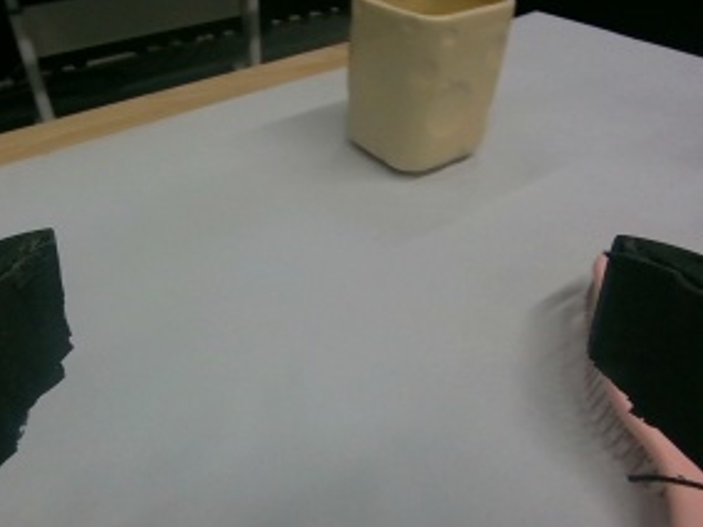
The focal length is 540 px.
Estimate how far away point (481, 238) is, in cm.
32.3
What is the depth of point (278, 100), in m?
0.477
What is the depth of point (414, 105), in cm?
33.9
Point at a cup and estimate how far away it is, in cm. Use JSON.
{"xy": [429, 53], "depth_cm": 31.8}
